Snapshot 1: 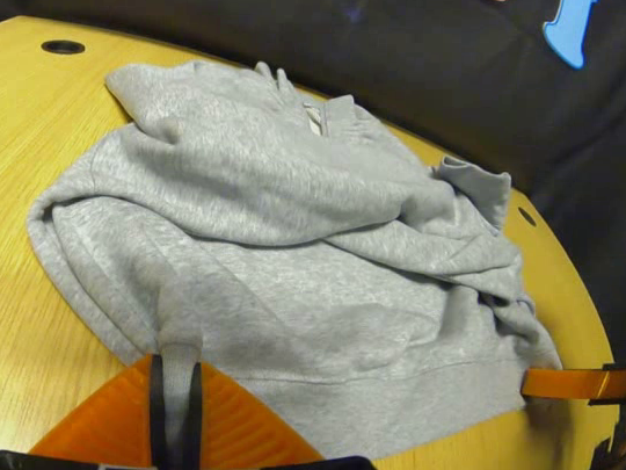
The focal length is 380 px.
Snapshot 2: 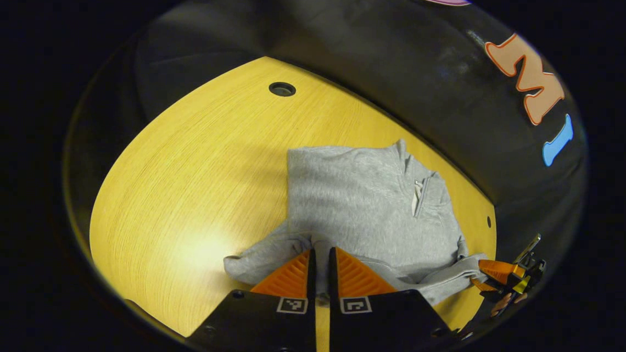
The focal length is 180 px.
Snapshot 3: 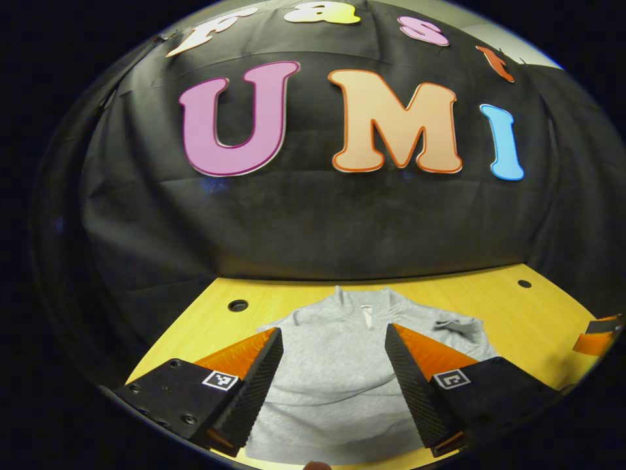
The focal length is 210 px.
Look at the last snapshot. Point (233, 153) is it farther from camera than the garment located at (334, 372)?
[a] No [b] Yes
b
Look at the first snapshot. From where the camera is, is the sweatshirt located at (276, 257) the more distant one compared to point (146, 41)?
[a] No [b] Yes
a
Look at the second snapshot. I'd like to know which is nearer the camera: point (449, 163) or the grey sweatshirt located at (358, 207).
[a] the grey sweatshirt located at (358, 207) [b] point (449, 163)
a
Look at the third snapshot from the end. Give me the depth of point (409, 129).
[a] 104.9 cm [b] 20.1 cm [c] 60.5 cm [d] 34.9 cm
c
